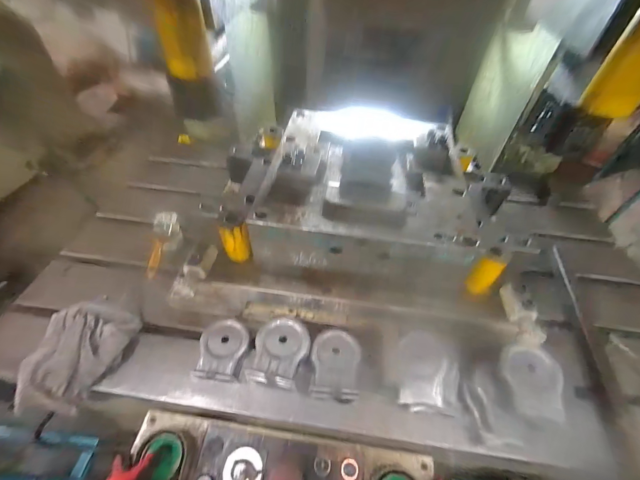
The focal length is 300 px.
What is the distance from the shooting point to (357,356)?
581 mm

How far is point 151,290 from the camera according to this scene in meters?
0.644

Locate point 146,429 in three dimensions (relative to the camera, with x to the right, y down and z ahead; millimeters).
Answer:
(-329, 360, 571)

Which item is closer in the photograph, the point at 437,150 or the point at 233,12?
the point at 437,150

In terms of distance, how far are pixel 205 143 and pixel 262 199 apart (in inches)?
28.17

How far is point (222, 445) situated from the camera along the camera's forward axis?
21.89 inches

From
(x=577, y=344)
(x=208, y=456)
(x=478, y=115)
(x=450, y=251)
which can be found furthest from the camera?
(x=478, y=115)

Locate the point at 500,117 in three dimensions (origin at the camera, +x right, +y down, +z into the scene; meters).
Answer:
(0.611, -0.415, 1.018)

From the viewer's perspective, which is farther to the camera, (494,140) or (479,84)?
(479,84)

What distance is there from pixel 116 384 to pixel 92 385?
0.037 meters

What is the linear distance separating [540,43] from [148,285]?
120.9 centimetres

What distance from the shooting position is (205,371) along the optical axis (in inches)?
22.24

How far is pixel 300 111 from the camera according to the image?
742mm

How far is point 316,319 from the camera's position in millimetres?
631

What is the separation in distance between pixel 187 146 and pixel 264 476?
3.253 feet

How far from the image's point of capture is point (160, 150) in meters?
1.053

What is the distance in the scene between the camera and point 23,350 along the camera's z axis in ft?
2.161

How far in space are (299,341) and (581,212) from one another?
95.8 centimetres

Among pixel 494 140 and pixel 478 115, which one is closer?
pixel 494 140

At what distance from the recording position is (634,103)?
1.031 ft

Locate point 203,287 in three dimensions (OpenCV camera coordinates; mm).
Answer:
(-216, 87, 557)

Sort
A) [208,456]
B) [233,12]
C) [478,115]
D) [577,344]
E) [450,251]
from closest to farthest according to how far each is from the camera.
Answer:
[450,251] < [208,456] < [577,344] < [233,12] < [478,115]

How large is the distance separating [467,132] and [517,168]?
332 millimetres
